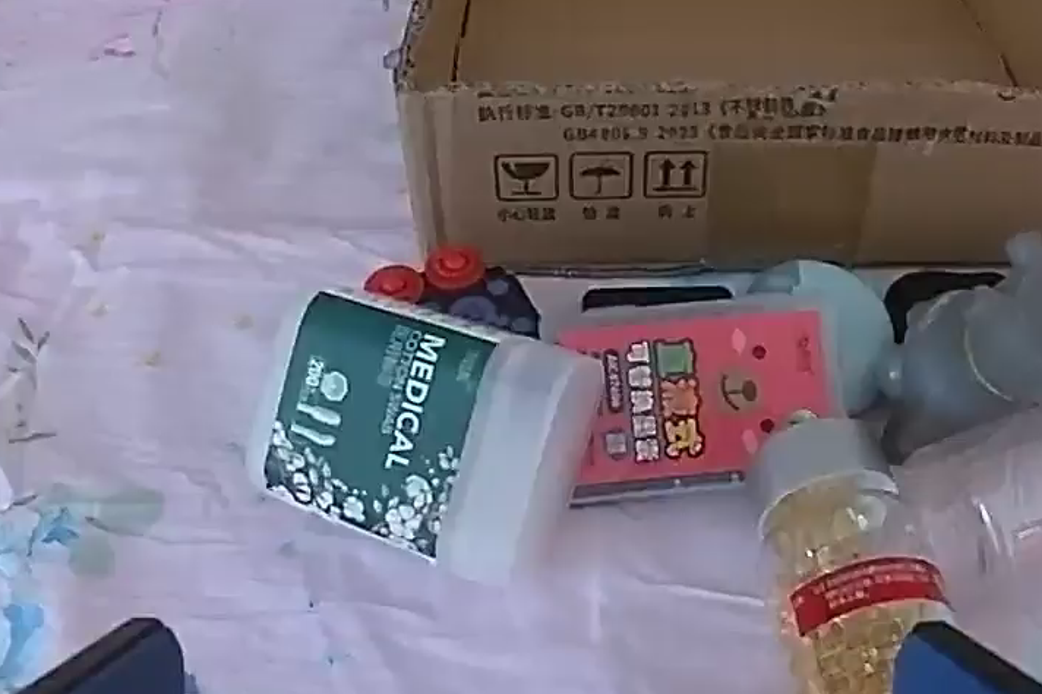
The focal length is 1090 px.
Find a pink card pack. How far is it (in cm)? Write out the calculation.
Location: (679, 400)
Endpoints: (688, 308), (706, 485)
Apparent span = √((706 - 688)² + (485 - 308)²) = 178 px
Physical span ≈ 5.2 cm
Distance from the camera = focal length × physical span / apparent span = 1090 × 5.2 / 178 = 31.8 cm
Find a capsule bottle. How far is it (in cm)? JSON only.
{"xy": [855, 605], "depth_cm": 24.3}
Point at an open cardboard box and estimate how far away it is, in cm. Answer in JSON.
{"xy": [760, 151], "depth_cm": 33.7}
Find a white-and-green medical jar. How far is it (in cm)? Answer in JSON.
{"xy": [409, 437], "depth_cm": 27.4}
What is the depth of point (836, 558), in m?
0.254
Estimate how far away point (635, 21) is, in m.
0.473
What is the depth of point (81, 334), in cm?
35.9
